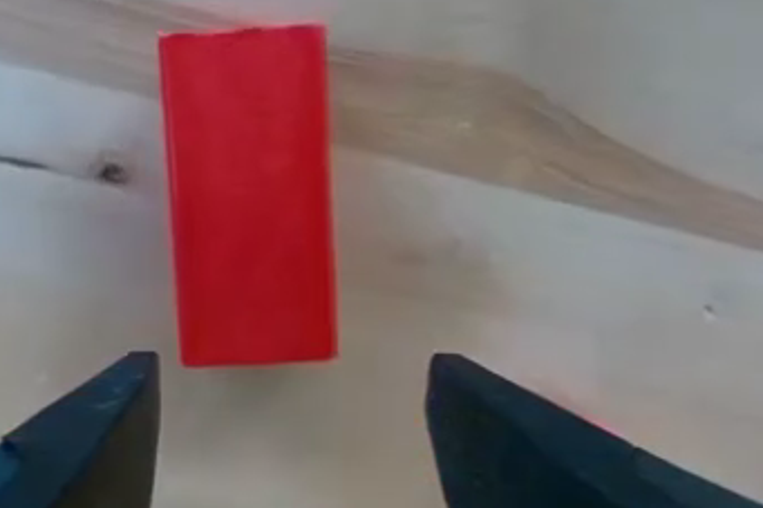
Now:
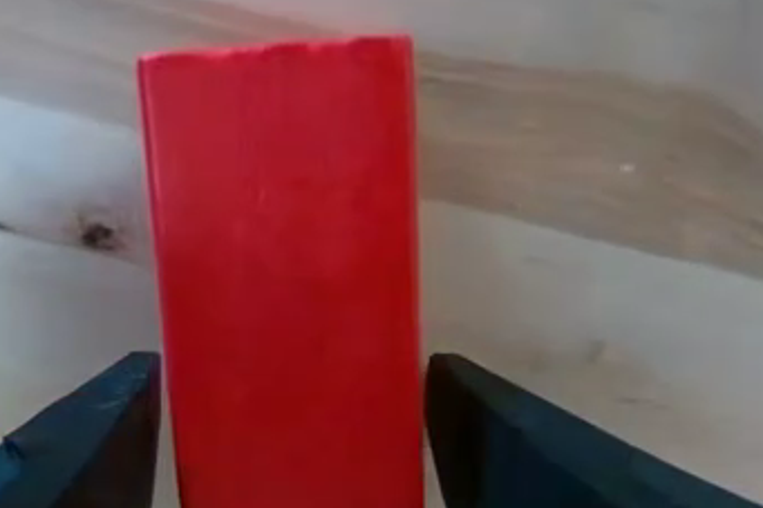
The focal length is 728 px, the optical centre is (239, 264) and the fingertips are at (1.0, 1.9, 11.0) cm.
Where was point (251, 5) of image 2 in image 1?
[213, 9]
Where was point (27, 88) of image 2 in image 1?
[62, 66]
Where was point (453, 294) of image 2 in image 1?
[353, 210]
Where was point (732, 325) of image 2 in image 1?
[541, 232]
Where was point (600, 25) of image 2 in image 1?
[440, 29]
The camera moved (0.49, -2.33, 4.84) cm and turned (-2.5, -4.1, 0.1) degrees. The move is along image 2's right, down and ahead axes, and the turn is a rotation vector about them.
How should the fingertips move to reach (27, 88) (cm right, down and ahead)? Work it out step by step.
Same point in image 1: (62, 66)
Lens distortion: small
Corrected for the turn = (62, 66) rotated by (2.5, 4.1, -0.1) degrees = (114, 35)
Parallax in x = 114 - 27 = 87 px
Pixels from centre = 114 - 239 = -125 px
Depth = (focal length * move right - pixels from centre * move ahead) / parallax = (728 * 0.49 - (-125) * 4.84) / 87 = (356.72 - (-605)) / 87 = 961.72 / 87 = 11.1 cm
Right of the camera = (x - centre x) * depth / focal length = (27 - 239) * 11.1 / 728 = -3.2 cm
Down from the camera = (y - centre y) * depth / focal length = (88 - 264) * 11.1 / 728 = -2.7 cm
From the fingertips = (right, down, depth) - fingertips = (-3.2, -2.7, 11.1) - (1.0, 1.9, 11.0) = (-4.2, -4.6, 0.1) cm
Is that point where the fingertips would close? no
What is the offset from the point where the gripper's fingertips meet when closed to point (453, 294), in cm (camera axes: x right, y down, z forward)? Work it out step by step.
Same point in image 1: (353, 210)
Lens distortion: small
Corrected for the turn = (353, 210) rotated by (2.5, 4.1, -0.1) degrees = (408, 177)
Parallax in y = 177 - 294 = -117 px
Pixels from centre = 177 - 264 = -87 px
Depth = (focal length * move down - pixels from centre * move ahead) / parallax = (728 * (-2.33) - (-87) * 4.84) / (-117) = (-1696.24 - (-421.08)) / (-117) = -1275.16 / (-117) = 10.9 cm
Right of the camera = (x - centre x) * depth / focal length = (453 - 239) * 10.9 / 728 = 3.2 cm
Down from the camera = (y - centre y) * depth / focal length = (294 - 264) * 10.9 / 728 = 0.4 cm
From the fingertips = (right, down, depth) - fingertips = (3.2, 0.4, 10.9) - (1.0, 1.9, 11.0) = (2.2, -1.5, -0.1) cm
Is that point where the fingertips would close? maybe
